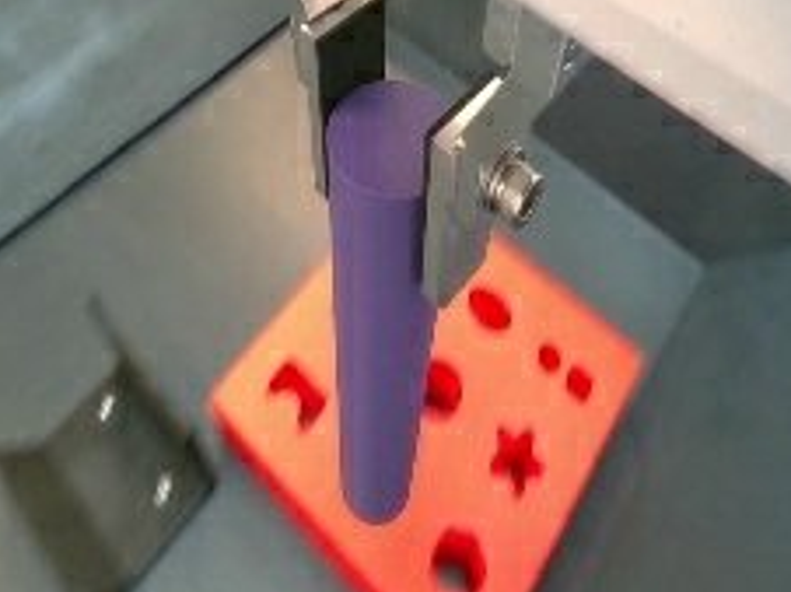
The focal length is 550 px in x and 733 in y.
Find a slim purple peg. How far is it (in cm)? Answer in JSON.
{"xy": [376, 138], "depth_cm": 13.1}
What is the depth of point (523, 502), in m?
0.362
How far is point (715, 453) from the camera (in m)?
0.360
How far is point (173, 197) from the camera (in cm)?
53.9
